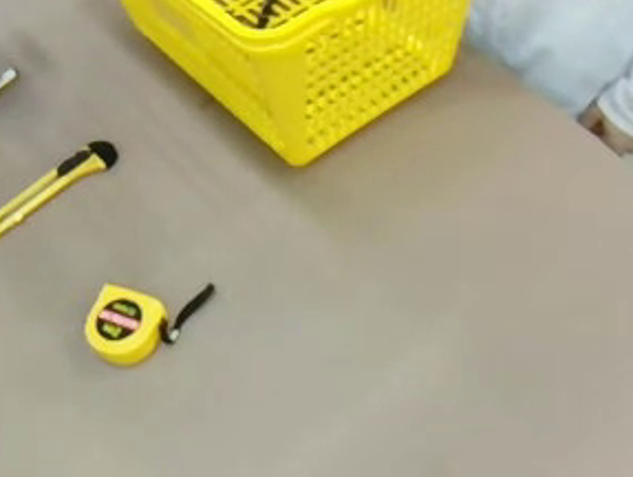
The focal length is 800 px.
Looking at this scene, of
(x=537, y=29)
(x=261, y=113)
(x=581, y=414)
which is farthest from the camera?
(x=537, y=29)

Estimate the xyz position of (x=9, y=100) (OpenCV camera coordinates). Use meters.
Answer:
(-0.317, -0.153, 0.796)

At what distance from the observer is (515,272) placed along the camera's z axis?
2.065 ft

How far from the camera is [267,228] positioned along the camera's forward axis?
67.0 cm

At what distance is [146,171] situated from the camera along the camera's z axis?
28.31 inches

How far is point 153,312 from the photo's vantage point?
1.992ft

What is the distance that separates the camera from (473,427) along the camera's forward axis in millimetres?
561

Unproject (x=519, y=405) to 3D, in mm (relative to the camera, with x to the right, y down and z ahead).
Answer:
(151, 118, 567)

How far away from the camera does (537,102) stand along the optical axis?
0.728m

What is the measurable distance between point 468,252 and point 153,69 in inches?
14.66

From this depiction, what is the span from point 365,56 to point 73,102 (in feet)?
1.064

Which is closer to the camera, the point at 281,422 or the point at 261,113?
the point at 281,422

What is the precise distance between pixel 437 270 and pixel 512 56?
327 mm

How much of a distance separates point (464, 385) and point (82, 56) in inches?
20.71

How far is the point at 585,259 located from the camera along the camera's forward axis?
632 millimetres

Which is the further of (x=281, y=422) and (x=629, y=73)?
(x=629, y=73)

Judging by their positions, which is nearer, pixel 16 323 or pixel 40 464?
pixel 40 464

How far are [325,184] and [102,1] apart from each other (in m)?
0.383

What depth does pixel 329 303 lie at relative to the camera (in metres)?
0.625

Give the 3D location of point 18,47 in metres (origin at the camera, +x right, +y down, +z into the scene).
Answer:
(-0.327, -0.224, 0.846)

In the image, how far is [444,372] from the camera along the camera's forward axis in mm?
586

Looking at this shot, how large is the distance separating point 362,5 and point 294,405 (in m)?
0.292

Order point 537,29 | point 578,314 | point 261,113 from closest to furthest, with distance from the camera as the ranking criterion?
point 578,314, point 261,113, point 537,29
